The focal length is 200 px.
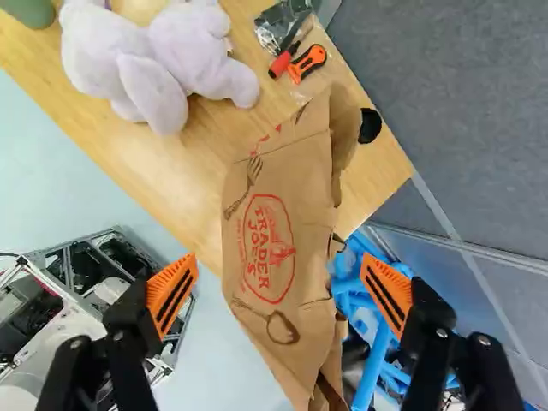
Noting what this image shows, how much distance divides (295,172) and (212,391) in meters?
1.615

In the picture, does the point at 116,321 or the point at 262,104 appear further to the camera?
the point at 262,104

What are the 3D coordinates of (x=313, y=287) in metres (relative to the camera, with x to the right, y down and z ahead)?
(0.036, 0.084, 0.236)

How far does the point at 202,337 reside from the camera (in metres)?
1.217

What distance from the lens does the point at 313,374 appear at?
21.8 centimetres

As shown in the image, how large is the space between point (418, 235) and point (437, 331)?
96.6 cm

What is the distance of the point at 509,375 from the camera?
83 mm

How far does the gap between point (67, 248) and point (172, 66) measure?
0.697m

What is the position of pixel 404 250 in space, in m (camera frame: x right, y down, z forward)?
(0.698, 0.207, 1.163)

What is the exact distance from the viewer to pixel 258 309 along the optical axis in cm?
35.0

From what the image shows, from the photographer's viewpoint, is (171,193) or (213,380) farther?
(213,380)

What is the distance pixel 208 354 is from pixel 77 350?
4.713 ft

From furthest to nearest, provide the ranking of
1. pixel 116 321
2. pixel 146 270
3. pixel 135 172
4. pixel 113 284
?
pixel 146 270, pixel 113 284, pixel 135 172, pixel 116 321

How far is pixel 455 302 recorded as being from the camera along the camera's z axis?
1.159m

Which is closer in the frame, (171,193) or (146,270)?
(171,193)

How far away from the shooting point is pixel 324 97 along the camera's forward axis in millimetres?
202

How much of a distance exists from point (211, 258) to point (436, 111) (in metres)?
0.636

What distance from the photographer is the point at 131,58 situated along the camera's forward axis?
269 mm

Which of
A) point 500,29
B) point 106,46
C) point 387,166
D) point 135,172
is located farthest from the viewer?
point 387,166

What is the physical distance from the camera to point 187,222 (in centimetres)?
47.4

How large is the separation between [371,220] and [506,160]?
0.806 m

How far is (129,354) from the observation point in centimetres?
9.3

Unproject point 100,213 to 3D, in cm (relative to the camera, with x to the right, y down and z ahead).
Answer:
(-92.1, -0.3, 102.5)
